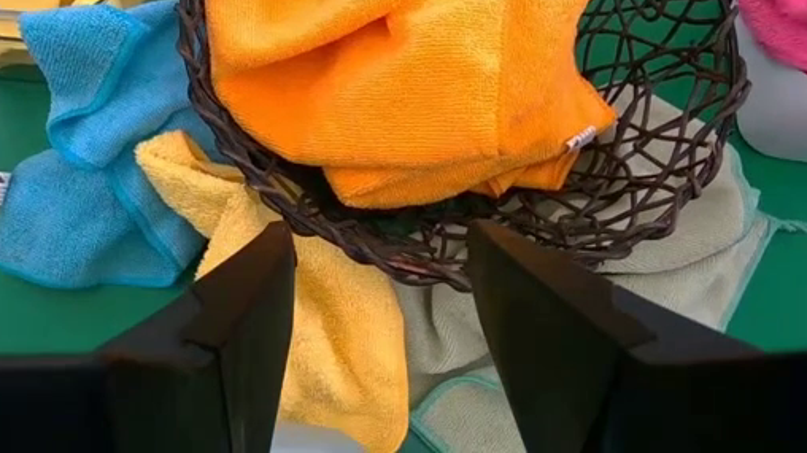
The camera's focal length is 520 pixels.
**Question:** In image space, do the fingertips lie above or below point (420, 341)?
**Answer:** above

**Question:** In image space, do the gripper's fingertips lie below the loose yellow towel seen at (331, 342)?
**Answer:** no

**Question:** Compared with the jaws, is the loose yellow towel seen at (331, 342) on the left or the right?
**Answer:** left

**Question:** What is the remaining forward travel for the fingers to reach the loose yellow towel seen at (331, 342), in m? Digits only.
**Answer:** 0.14

